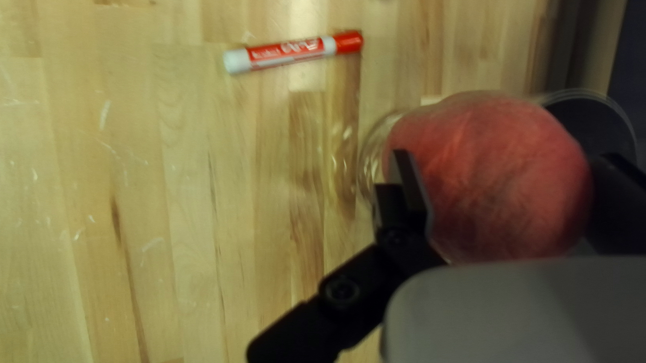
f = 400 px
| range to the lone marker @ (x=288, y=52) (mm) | 323 |
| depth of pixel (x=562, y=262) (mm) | 78 |
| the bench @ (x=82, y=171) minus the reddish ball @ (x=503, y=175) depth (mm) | 162 |
